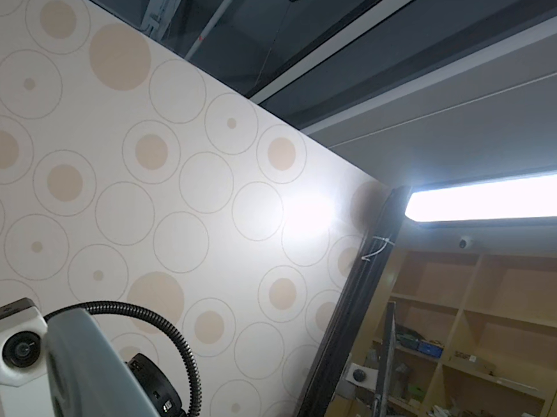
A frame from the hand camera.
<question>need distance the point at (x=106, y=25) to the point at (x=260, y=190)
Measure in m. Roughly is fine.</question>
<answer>Estimated: 0.38 meters.</answer>
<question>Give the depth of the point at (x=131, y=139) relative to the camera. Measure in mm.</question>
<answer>727 millimeters.</answer>
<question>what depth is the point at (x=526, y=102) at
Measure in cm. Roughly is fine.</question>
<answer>About 249 centimeters.</answer>
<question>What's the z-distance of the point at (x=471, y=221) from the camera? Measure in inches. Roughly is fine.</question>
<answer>The point at (x=471, y=221) sits about 30 inches away.</answer>
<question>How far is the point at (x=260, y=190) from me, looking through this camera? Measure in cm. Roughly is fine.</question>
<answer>I'd say 83 centimeters.</answer>
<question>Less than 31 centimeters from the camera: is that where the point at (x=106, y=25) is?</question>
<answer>No.</answer>
